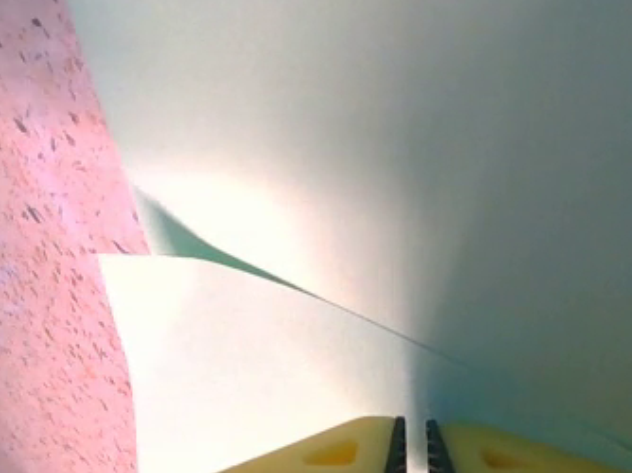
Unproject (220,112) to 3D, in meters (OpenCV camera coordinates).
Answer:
(-0.012, -0.016, 0.095)

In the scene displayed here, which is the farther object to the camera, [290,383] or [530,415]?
[290,383]

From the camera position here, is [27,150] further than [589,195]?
Yes

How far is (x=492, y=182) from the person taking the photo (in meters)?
0.067

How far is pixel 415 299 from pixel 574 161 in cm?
3.0

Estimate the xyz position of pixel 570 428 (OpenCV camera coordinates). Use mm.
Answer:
(26, 20, 75)

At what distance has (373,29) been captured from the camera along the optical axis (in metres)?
0.069

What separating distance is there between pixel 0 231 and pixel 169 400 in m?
0.072

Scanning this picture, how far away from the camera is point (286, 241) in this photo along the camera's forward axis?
98mm

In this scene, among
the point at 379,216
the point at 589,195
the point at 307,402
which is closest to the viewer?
the point at 589,195

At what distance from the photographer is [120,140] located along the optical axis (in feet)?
0.395

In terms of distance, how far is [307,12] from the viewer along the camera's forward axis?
0.074 metres

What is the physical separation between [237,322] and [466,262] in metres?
0.054

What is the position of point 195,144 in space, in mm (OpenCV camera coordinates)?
(-16, -13, 103)

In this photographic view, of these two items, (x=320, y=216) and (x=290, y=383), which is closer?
(x=320, y=216)

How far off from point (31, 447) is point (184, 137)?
0.257 meters

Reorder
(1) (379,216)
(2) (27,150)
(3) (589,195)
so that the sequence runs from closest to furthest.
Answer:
(3) (589,195), (1) (379,216), (2) (27,150)

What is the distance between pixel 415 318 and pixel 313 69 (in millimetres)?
31

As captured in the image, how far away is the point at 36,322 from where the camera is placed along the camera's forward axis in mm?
216

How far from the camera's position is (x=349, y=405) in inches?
4.19

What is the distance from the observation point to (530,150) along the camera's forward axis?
0.203ft

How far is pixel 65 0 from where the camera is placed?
11.2 cm
